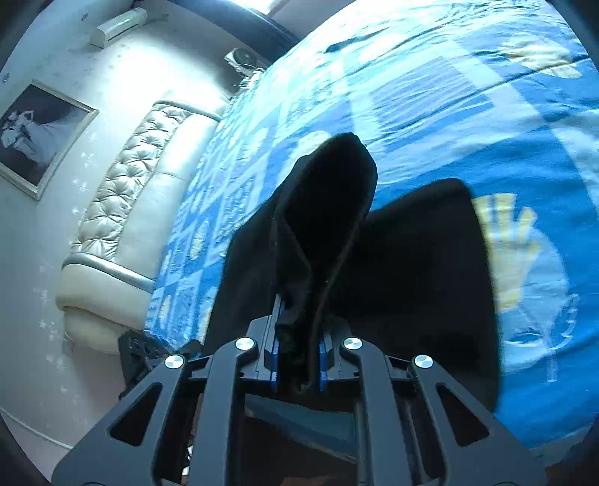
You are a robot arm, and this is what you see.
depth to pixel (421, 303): 13.9 centimeters.
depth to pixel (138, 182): 107.9 centimeters.
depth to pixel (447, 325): 12.0 centimeters.
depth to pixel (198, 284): 52.4 centimeters.
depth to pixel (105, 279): 82.5 centimeters.
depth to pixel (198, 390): 6.1 centimeters.
